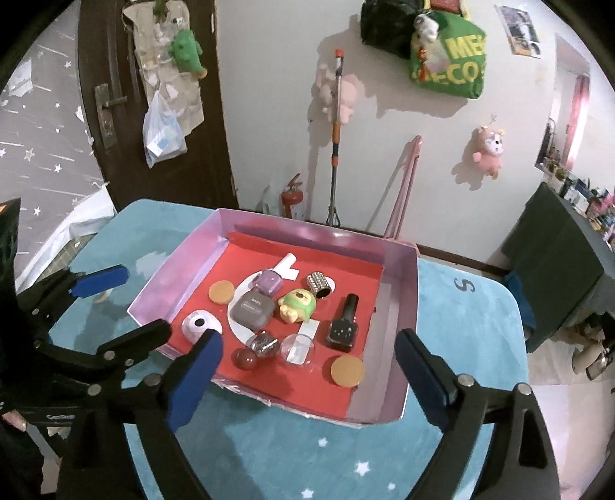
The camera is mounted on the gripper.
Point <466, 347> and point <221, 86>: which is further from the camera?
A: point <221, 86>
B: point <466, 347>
A
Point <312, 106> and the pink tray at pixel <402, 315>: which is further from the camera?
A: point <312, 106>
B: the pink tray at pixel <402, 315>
A
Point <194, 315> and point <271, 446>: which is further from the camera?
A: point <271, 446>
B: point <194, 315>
B
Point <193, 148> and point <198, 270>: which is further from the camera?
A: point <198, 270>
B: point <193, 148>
B
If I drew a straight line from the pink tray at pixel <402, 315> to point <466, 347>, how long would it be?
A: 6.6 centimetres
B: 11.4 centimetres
B
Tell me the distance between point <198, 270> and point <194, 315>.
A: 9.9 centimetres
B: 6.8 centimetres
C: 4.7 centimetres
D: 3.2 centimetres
A
